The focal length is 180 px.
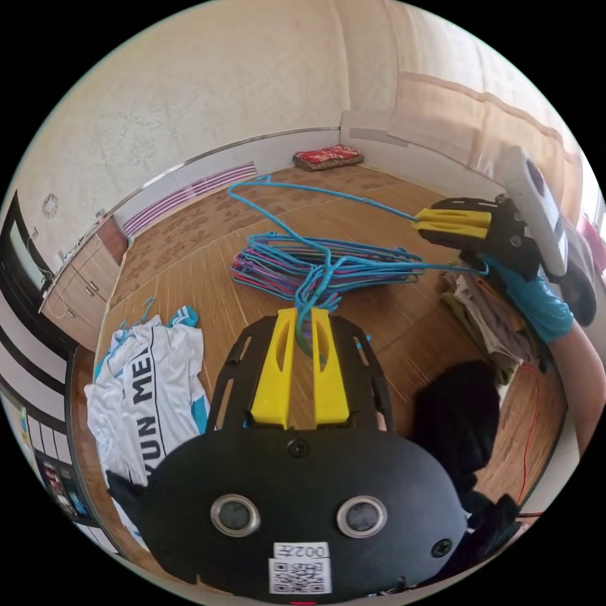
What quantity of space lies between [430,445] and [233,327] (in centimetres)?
47.6

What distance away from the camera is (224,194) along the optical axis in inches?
43.89

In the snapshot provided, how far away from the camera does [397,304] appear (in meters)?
0.416

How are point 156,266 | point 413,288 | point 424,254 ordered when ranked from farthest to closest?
point 156,266
point 424,254
point 413,288

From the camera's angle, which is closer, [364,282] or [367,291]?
[364,282]

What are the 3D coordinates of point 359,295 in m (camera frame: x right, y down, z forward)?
(0.136, -0.030, 0.444)

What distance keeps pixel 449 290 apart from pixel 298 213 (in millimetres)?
684

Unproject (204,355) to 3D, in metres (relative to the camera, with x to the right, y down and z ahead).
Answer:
(-0.247, 0.115, 0.384)

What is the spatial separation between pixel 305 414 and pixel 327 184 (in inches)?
47.81

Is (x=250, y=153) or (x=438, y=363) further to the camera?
(x=250, y=153)

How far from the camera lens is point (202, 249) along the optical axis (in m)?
0.673

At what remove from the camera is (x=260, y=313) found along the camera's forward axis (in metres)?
0.441

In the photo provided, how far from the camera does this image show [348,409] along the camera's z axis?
0.062 metres

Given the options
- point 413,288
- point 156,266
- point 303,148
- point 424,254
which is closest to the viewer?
point 413,288

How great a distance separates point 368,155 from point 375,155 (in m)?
0.080

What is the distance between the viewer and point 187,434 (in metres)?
0.268

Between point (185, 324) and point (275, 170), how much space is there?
1.600m

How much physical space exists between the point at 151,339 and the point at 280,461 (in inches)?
22.49

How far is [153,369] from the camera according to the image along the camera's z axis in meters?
0.357

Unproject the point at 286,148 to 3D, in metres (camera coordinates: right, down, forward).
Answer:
(-0.183, -1.448, 1.236)

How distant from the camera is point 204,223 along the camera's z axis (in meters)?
0.852

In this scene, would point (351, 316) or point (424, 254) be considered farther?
point (424, 254)

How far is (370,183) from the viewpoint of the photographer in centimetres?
95.5
